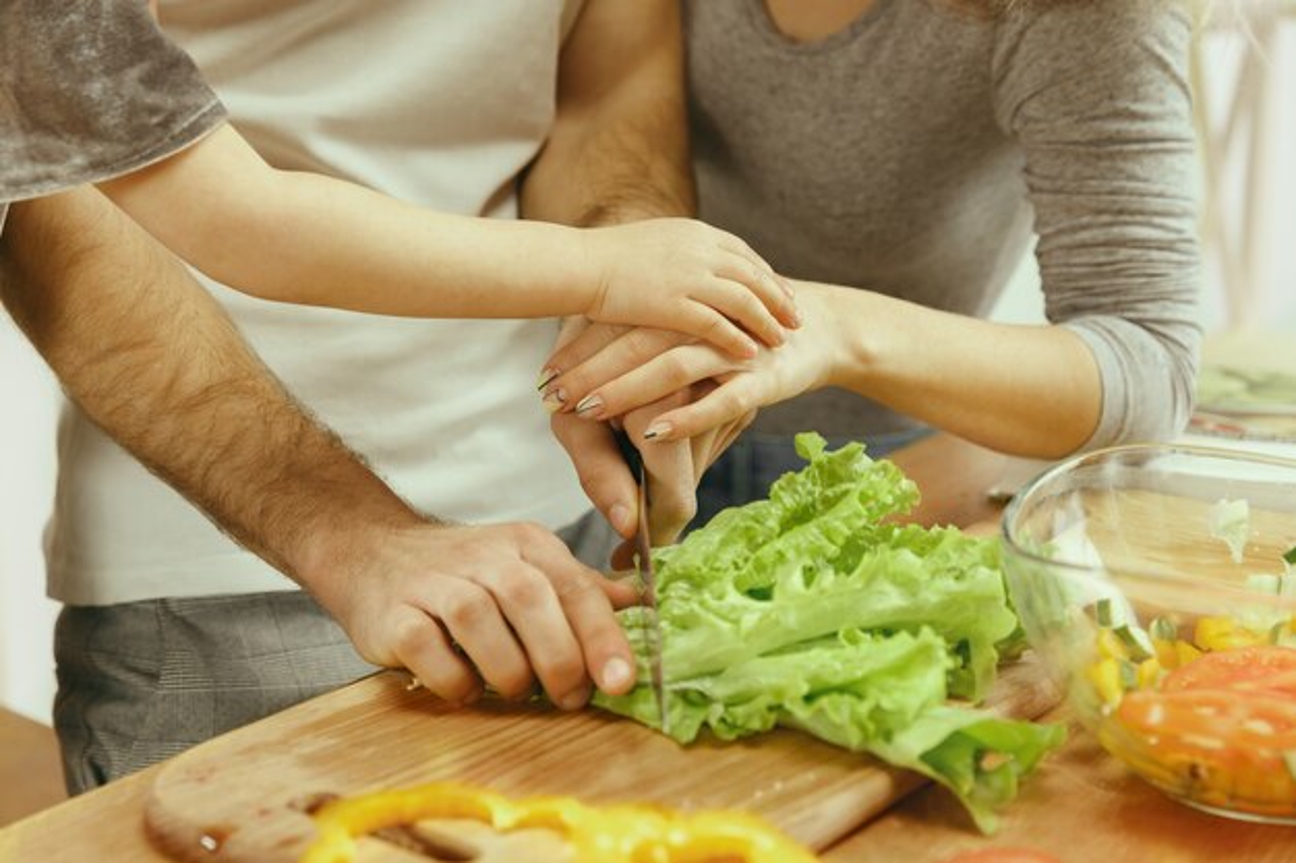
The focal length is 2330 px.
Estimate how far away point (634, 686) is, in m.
1.065
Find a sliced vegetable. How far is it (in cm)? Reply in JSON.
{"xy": [839, 630], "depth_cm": 105.6}
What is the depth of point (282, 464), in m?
1.284
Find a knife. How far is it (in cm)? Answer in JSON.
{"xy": [646, 582], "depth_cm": 112.2}
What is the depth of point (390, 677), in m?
1.114
